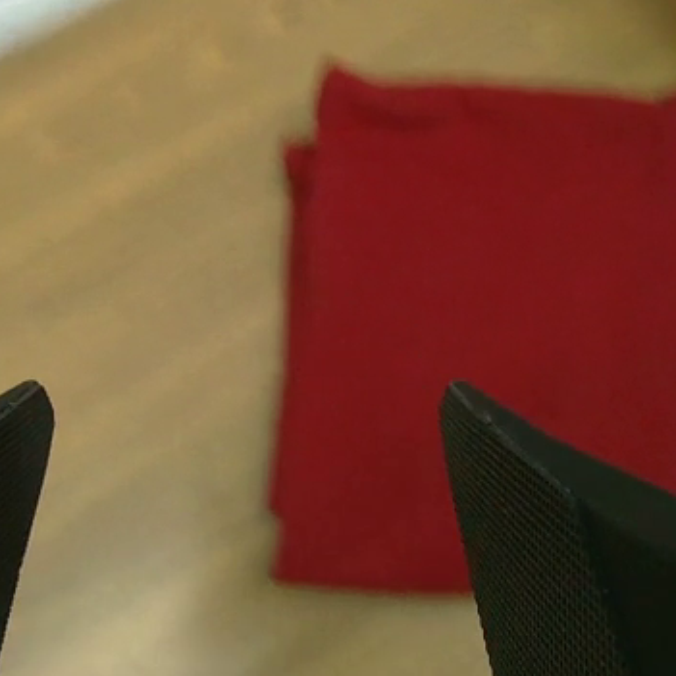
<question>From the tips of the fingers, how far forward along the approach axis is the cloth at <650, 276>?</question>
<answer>0.132 m or so.</answer>
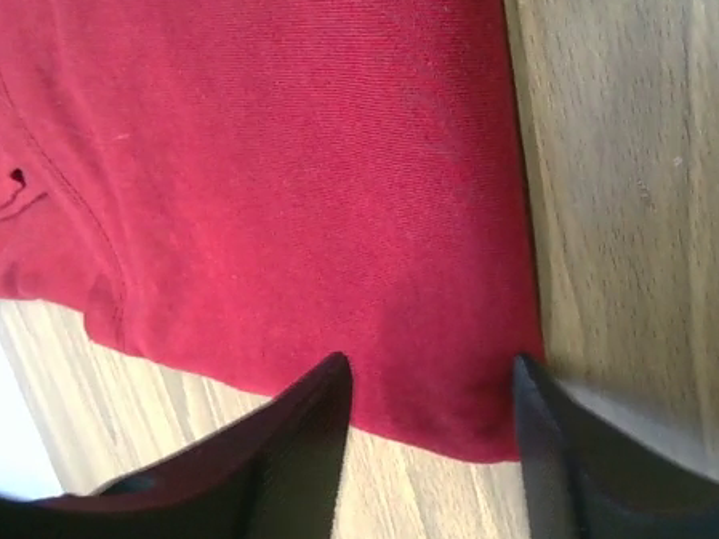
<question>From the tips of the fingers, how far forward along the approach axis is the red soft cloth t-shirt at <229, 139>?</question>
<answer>0.062 m or so.</answer>
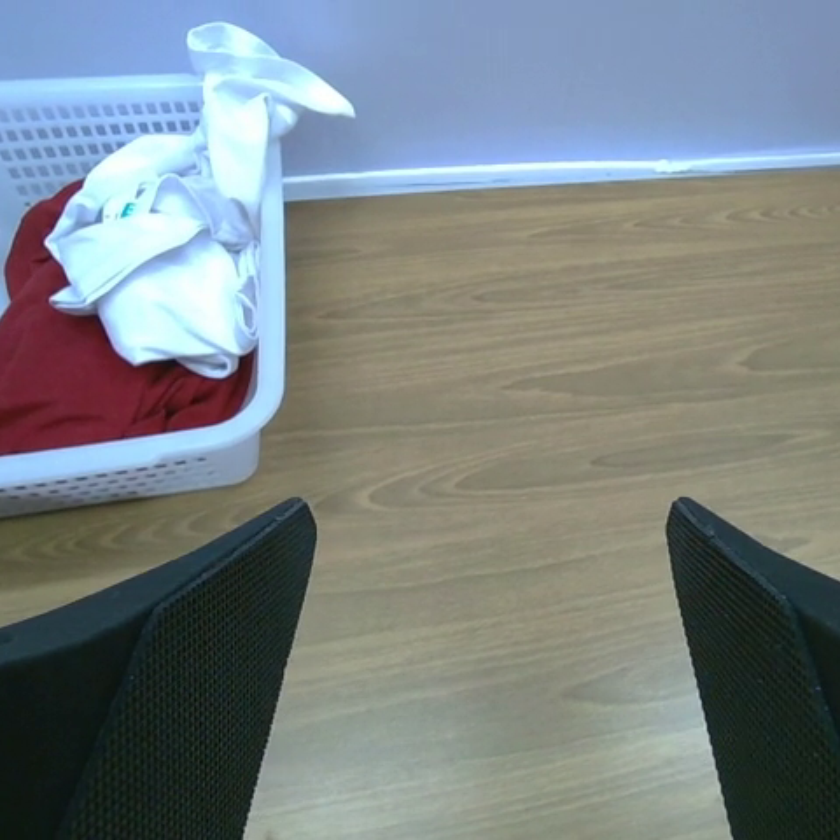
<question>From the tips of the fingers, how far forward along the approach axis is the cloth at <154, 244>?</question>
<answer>0.291 m or so.</answer>
